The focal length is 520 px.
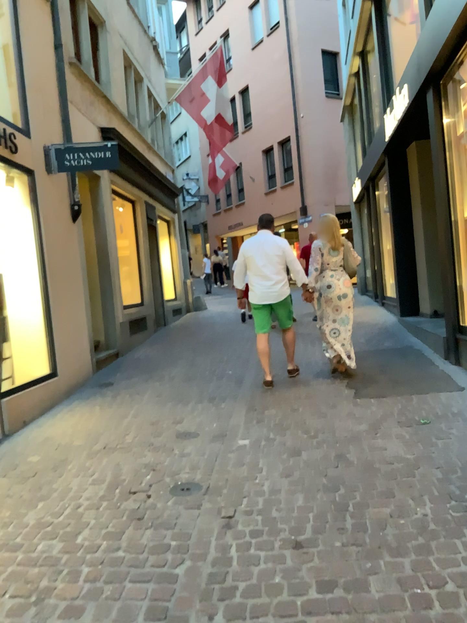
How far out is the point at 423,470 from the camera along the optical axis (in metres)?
3.01

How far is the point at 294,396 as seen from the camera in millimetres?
4820

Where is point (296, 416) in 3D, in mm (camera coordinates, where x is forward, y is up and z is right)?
(4262, -910, 525)

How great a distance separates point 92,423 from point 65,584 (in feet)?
7.47

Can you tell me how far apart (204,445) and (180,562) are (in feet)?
4.71

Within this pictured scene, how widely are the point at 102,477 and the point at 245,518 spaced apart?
1.11m

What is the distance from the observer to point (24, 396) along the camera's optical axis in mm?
4727

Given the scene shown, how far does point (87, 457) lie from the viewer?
3.70 m

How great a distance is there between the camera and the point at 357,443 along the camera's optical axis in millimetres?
3539

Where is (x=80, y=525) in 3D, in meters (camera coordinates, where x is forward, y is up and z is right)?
(2.76, -1.17, -0.80)

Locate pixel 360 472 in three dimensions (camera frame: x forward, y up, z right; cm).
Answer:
(308, -99, 75)

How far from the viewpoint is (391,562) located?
2.19m

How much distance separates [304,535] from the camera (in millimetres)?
2475

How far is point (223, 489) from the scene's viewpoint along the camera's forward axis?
307 centimetres

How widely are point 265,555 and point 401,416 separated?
1.96 m

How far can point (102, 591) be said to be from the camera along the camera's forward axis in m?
2.21
